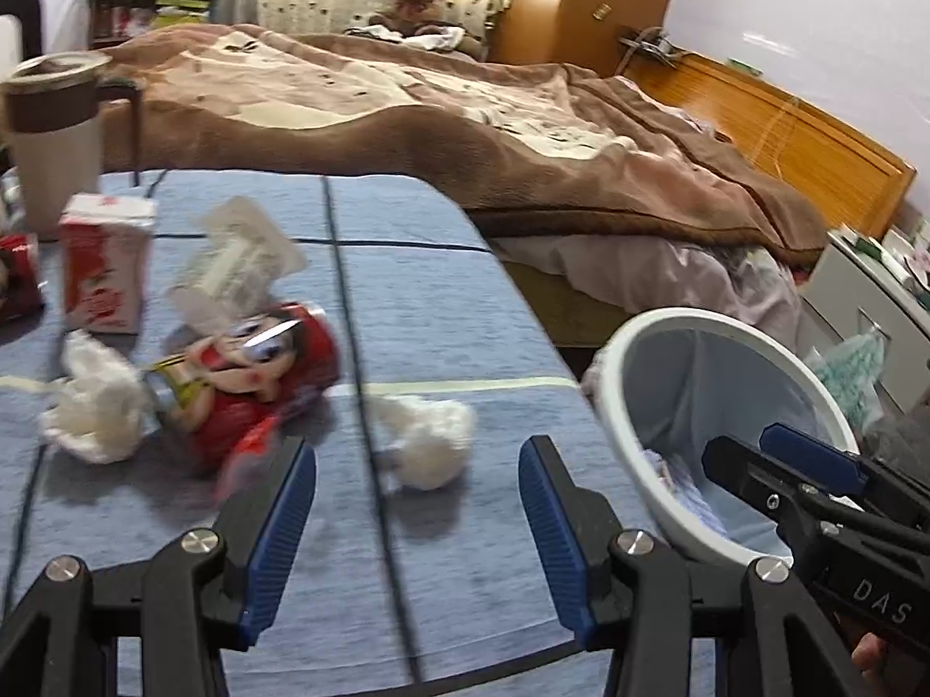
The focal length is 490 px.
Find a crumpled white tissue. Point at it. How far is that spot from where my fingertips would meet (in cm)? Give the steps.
Where the fingertips would meet: at (413, 448), depth ≈ 13.1 cm
Crumpled white tissue: at (431, 439), depth ≈ 19.4 cm
Ahead = object depth − fingertip depth = 19.4 − 13.1 = 6.3 cm
Right of the fingertips ≈ 0.7 cm
Down from the fingertips ≈ 1.3 cm
Total distance = √(ahead² + right² + down²) = √(6.3² + 0.7² + 1.3²) = 6.5 cm
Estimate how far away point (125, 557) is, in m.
0.152
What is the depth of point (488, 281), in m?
0.366
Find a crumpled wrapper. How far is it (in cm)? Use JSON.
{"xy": [235, 259], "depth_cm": 24.5}
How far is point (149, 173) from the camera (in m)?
0.403
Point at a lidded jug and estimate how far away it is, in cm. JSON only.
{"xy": [52, 140], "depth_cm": 25.8}
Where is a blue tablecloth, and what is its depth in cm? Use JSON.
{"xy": [26, 536], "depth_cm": 14.1}
